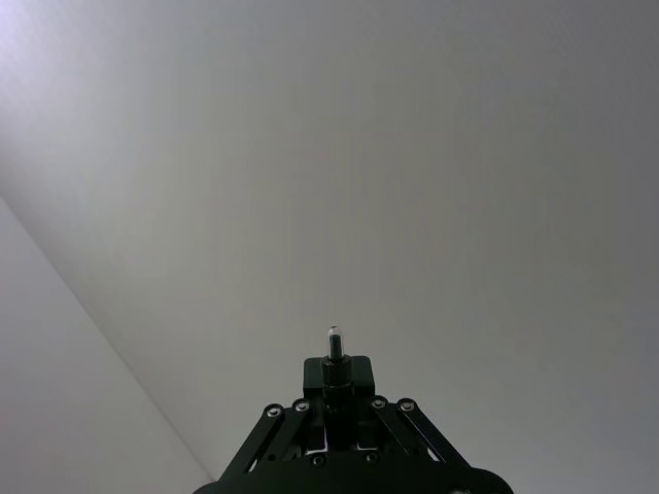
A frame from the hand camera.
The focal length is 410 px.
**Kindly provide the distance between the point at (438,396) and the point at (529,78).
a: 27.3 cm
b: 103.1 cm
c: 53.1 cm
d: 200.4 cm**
a

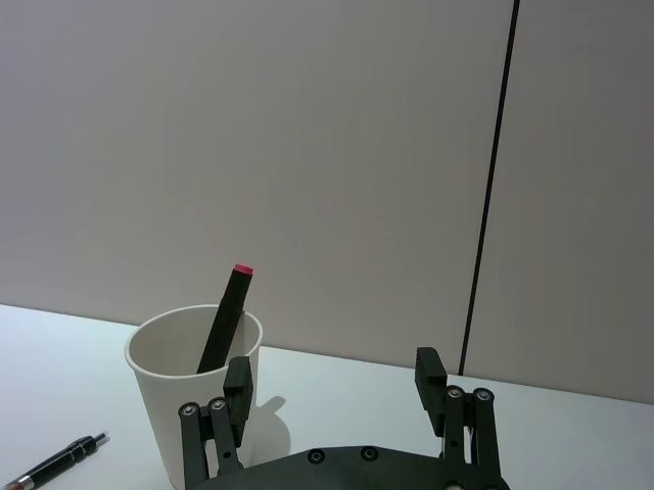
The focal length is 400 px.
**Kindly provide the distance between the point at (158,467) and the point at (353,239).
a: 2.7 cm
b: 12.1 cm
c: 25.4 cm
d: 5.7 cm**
c

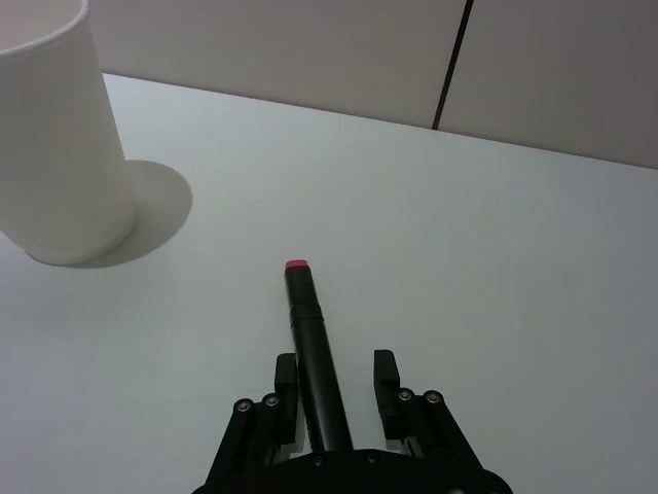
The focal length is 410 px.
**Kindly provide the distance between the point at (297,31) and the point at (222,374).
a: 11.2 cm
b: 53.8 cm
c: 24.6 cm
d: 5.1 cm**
c

